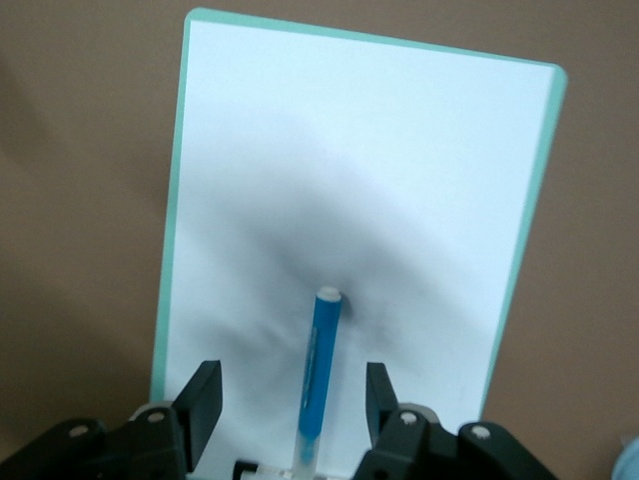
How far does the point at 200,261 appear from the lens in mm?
245

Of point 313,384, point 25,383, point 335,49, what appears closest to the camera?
point 335,49

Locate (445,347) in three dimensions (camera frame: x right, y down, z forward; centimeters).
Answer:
(7.9, 6.8, 24.7)

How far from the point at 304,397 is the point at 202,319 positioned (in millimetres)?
83

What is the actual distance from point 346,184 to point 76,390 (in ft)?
0.76

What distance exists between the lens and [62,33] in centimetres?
22.8

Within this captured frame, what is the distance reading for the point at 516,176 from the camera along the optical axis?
22.9 cm

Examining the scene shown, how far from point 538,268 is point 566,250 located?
0.02 meters

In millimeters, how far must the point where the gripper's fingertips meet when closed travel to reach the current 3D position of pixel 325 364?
81

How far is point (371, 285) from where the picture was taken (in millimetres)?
243

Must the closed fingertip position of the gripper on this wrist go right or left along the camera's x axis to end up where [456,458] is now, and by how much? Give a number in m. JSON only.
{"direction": "right", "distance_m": 0.047}

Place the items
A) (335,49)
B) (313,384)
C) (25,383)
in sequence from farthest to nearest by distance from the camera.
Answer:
(25,383) > (313,384) > (335,49)

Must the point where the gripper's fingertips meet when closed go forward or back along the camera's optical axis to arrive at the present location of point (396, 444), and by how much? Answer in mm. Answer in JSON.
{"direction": "back", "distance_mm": 64}

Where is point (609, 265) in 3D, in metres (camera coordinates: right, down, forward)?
(0.178, 0.015, 0.236)

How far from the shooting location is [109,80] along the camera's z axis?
231 millimetres

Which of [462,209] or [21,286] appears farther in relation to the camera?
[21,286]

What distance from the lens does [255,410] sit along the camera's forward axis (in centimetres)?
26.0

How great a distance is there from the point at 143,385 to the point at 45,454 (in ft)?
0.60

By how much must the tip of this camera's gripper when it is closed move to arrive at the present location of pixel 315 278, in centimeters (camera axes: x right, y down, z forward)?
(0.6, -3.7, 8.0)

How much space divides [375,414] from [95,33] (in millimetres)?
257

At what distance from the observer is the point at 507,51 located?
8.64 inches

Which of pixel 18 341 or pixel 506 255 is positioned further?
pixel 18 341

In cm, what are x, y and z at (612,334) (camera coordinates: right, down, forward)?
(18.5, 5.9, 24.3)

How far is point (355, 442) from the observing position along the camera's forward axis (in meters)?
0.26

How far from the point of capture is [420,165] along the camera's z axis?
0.755 ft

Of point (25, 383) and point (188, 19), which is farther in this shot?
point (25, 383)

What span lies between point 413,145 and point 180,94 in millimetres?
143
